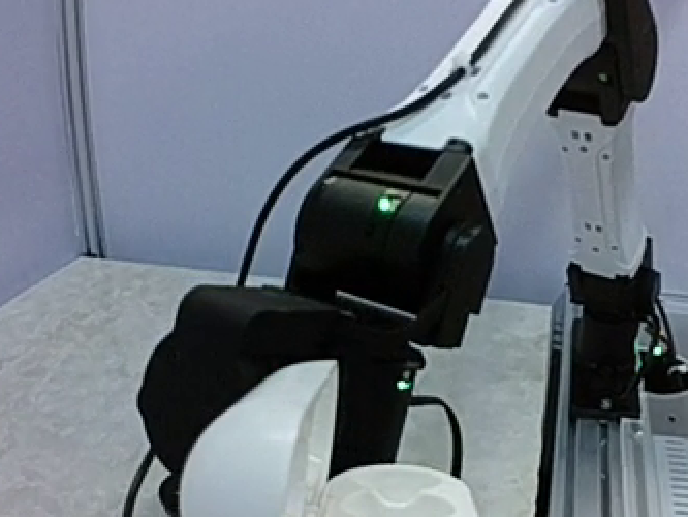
Q1. The surface at (x=430, y=319) — depth? Tell me briefly.
A1. 11.2 inches or so.

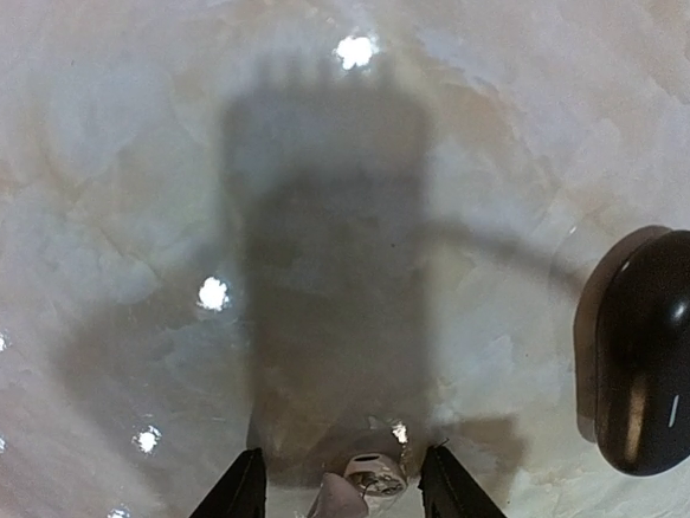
Q2. The surface at (x=462, y=195) — depth? Tell me briefly.
A2. 2.8 inches or so.

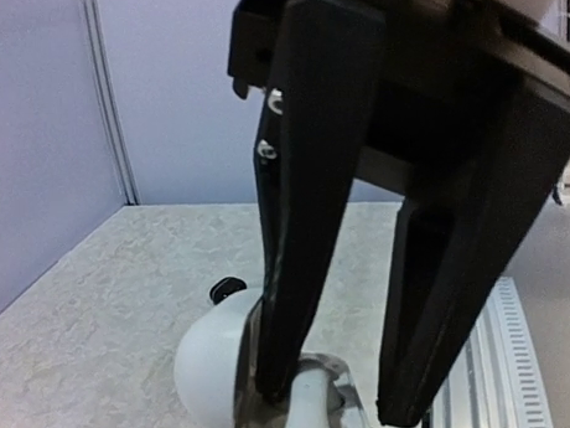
Q3. The surface at (x=355, y=209) — depth? Tell me briefly.
A3. 32.9 inches or so.

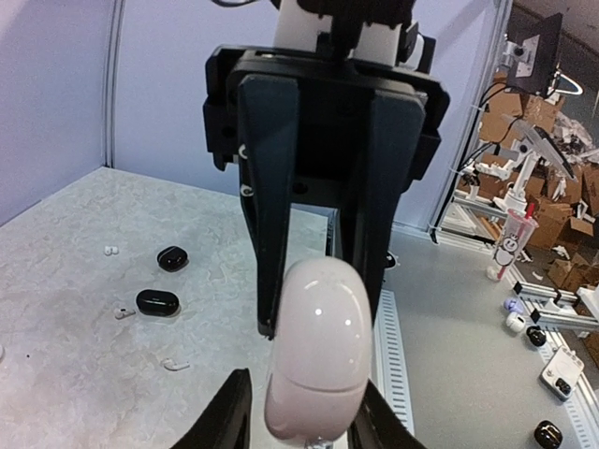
Q4. The surface at (x=355, y=287) — depth? Tell me briefly.
A4. 2.6 inches or so.

